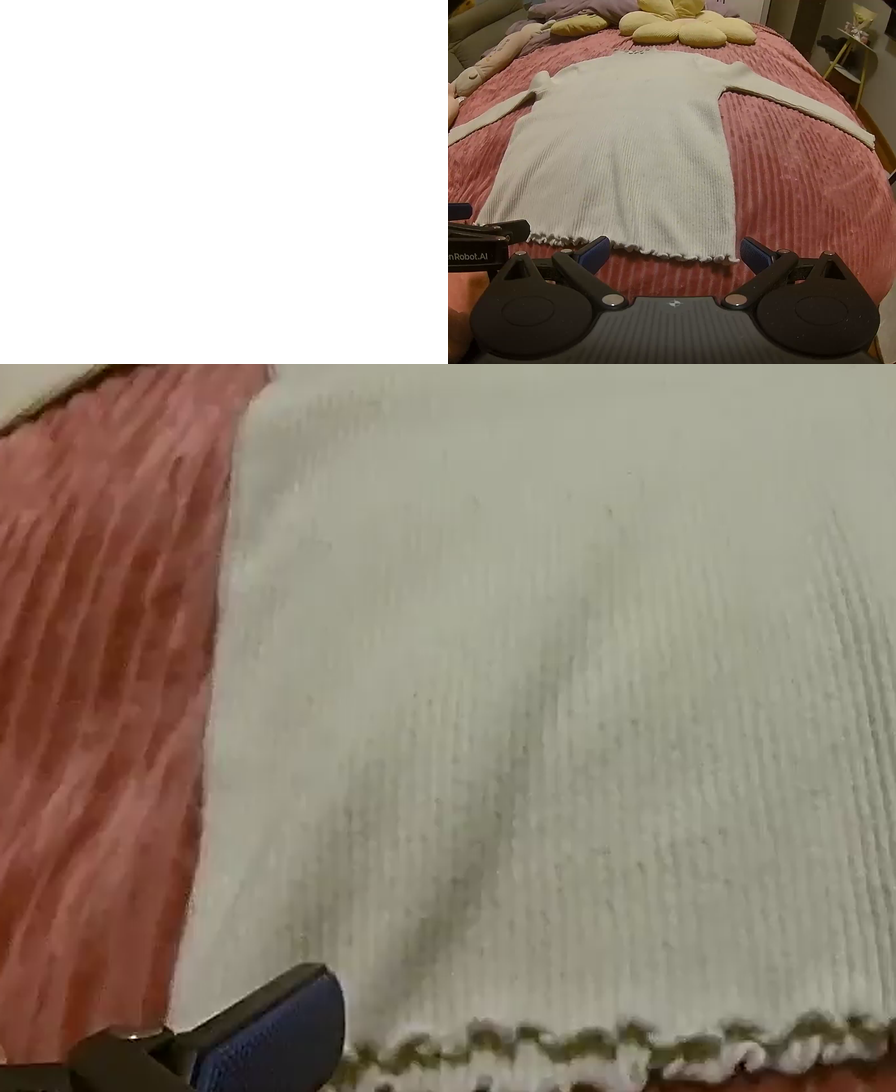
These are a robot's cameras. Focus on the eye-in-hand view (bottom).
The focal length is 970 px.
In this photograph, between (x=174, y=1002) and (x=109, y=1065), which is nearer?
(x=109, y=1065)

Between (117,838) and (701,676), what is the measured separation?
0.17 m

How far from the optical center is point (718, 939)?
8.73 inches

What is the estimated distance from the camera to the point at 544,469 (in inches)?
11.62

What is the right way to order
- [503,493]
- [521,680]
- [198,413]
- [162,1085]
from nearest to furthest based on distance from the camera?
1. [162,1085]
2. [521,680]
3. [503,493]
4. [198,413]

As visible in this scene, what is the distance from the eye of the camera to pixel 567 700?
25.0 cm

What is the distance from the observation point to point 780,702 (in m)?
0.24

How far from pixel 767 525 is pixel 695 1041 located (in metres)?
0.15

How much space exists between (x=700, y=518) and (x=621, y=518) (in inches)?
0.92

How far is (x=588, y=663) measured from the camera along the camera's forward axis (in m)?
0.25

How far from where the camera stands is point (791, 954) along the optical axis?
217 millimetres

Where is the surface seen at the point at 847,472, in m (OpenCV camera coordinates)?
(0.122, -0.081, 0.278)

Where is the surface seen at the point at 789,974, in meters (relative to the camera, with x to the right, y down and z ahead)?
(0.079, 0.059, 0.215)

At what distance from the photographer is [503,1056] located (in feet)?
0.73

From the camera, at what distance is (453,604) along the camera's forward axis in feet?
0.88

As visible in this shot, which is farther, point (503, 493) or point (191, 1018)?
point (503, 493)

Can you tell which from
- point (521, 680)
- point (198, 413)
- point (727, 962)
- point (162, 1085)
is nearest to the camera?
point (162, 1085)

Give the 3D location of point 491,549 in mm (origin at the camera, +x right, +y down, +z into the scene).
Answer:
(12, -52, 279)

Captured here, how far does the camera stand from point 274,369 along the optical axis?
1.180 ft

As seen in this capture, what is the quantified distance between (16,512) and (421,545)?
181mm

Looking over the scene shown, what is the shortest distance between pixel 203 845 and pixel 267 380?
20.2cm

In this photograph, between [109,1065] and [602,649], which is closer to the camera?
[109,1065]

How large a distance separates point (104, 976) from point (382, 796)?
98 millimetres
